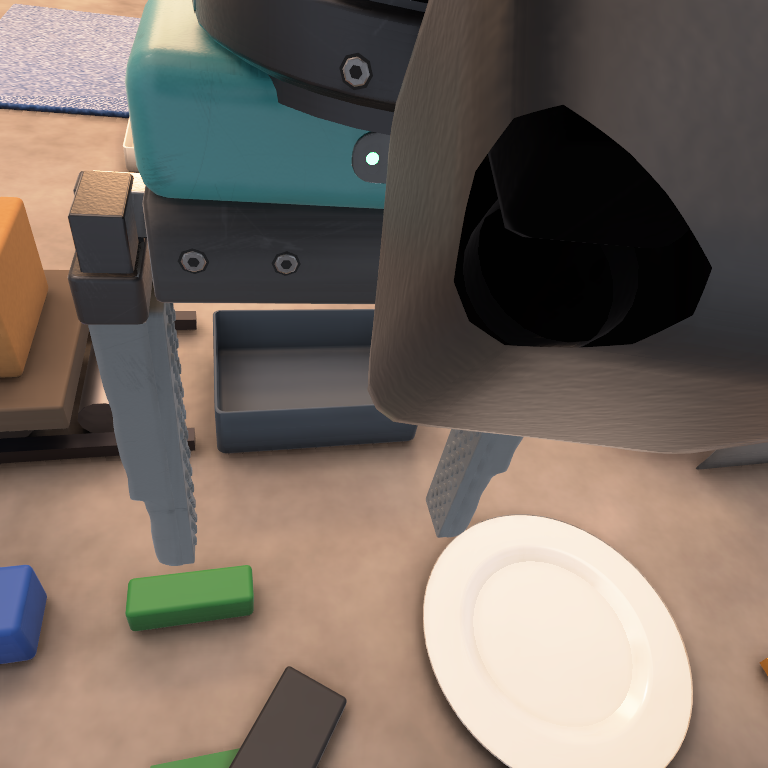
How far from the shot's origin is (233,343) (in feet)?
2.123

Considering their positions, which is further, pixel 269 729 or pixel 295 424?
pixel 295 424

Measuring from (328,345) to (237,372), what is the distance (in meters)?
0.112

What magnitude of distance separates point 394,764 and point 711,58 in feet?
1.523

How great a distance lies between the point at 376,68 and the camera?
7.0cm

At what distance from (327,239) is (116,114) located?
3.795 feet

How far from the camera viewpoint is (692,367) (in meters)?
0.020

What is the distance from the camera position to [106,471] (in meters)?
0.523

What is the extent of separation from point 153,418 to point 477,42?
0.127 metres

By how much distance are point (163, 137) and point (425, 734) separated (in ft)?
1.447

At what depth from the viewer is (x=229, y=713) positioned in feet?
1.317

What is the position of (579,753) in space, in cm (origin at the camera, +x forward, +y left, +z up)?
(40.7, -13.8, -26.1)

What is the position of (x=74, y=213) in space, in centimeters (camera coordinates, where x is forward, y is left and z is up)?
(9.7, 5.2, 2.9)

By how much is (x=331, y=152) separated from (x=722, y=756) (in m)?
0.536

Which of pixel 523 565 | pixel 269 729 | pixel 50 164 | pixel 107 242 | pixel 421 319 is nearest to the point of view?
pixel 421 319

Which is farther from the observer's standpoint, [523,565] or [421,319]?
[523,565]

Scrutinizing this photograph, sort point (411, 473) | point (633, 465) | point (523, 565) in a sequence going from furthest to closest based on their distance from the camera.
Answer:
1. point (633, 465)
2. point (411, 473)
3. point (523, 565)

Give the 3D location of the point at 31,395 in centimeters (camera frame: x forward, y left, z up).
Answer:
(47.8, 29.3, -1.0)

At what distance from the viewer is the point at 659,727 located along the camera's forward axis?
0.427 m

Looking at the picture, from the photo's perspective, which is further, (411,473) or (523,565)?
(411,473)

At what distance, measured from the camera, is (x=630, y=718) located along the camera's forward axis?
43.1 cm

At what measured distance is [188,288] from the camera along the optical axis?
9.9cm

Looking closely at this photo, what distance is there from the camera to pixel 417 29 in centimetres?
6.7
